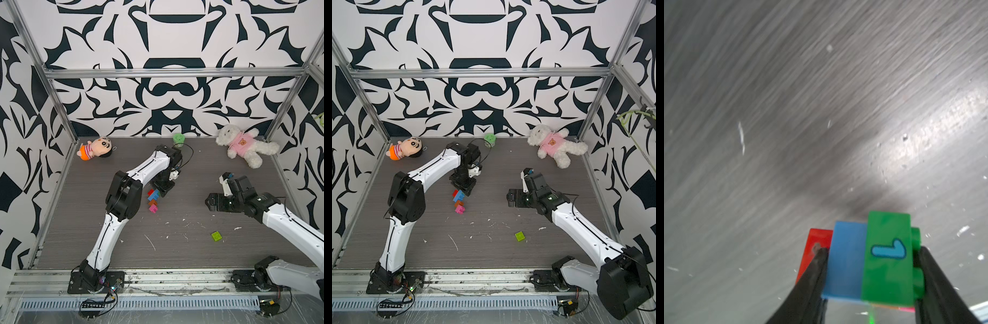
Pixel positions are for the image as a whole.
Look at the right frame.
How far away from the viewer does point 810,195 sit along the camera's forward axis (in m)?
0.157

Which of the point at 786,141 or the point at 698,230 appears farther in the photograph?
the point at 698,230

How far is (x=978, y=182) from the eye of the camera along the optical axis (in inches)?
5.08

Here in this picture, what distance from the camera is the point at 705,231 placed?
0.630 feet

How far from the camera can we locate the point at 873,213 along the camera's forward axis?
81 mm

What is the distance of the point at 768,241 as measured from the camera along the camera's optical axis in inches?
7.60

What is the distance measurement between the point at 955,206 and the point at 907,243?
0.112 m

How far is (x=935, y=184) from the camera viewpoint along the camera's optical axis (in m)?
0.135

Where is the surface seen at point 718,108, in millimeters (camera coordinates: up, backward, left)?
(31, -130, 64)

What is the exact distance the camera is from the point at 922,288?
65 mm

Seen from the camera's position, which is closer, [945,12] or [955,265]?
[945,12]

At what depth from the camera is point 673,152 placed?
0.495 feet

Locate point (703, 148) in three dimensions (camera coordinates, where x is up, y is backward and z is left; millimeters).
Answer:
(9, -147, 80)

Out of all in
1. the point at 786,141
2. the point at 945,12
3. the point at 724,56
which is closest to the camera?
the point at 945,12

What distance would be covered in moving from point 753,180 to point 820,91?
8.4 cm

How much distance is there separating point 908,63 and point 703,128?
13.5 cm

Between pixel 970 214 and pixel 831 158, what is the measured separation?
0.461 feet

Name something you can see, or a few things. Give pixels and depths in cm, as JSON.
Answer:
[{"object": "red brick", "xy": [817, 238], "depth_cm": 10.8}, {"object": "dark green brick", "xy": [888, 258], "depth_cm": 7.0}, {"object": "blue brick", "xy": [847, 258], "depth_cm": 8.1}]
